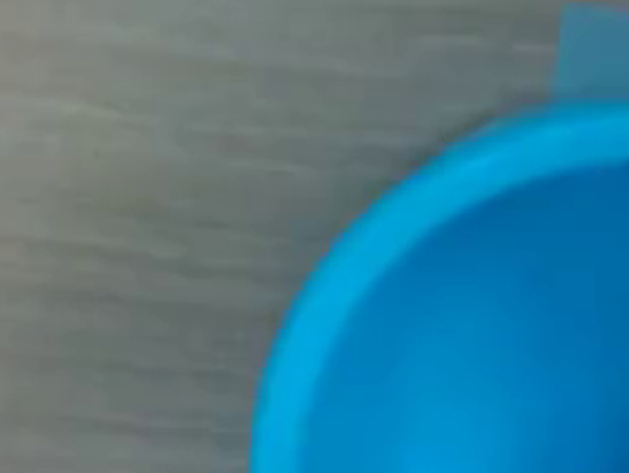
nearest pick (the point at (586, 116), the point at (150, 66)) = point at (586, 116)
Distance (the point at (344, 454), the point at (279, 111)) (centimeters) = 6.4
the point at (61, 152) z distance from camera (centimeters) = 26.1
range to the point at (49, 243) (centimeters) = 26.6
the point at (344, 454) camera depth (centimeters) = 22.7
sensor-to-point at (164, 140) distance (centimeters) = 25.9
